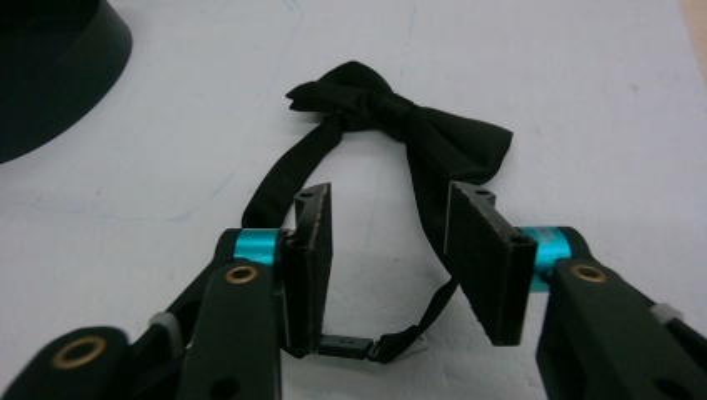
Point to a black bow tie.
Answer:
(401, 117)

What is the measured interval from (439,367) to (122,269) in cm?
13.8

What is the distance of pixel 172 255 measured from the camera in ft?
0.513

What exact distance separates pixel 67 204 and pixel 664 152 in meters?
0.271

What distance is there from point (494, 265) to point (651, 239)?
0.276 feet

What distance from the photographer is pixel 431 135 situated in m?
0.140

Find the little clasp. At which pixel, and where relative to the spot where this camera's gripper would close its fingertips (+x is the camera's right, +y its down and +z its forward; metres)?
(345, 345), offset (-0.011, 0.040, 0.003)

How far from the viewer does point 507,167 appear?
145 millimetres

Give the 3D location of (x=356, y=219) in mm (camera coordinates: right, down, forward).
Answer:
(1, 8, 147)

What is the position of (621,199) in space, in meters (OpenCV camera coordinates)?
(0.097, 0.000, 0.130)

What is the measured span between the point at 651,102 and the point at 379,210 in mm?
120

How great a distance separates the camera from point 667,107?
14.5 centimetres

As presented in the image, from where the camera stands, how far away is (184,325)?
0.223ft

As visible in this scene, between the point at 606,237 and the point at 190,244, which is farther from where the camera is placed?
the point at 190,244

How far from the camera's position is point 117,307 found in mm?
148

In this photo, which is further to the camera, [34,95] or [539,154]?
[34,95]

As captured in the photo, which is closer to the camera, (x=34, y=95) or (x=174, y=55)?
(x=34, y=95)

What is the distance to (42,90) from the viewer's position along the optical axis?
0.203 meters

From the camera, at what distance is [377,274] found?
0.134 metres
